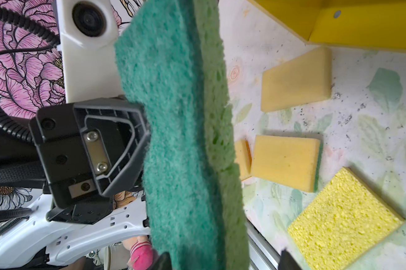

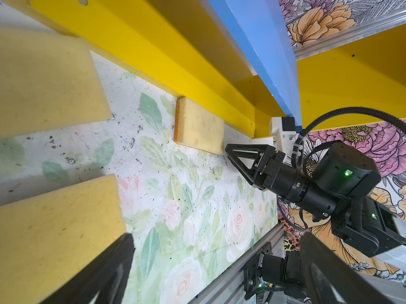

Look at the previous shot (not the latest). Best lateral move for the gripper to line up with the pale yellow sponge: right.
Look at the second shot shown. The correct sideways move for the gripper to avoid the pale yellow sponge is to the right.
